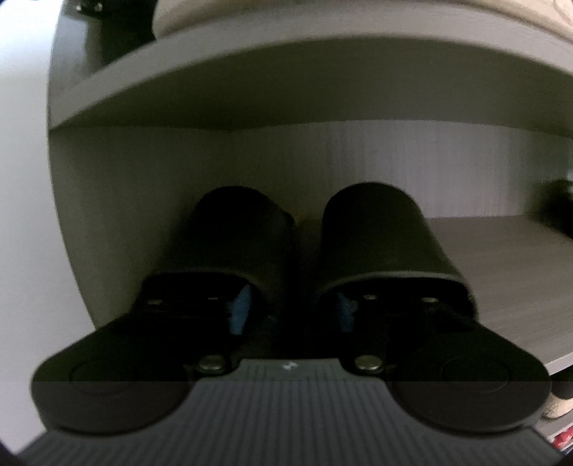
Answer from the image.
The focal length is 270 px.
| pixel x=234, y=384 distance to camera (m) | 0.05 |
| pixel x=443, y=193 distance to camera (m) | 0.35 |
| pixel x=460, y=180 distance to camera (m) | 0.34 |
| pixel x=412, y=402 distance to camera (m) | 0.04 |
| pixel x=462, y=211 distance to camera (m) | 0.35 |
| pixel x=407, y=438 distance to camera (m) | 0.03 |
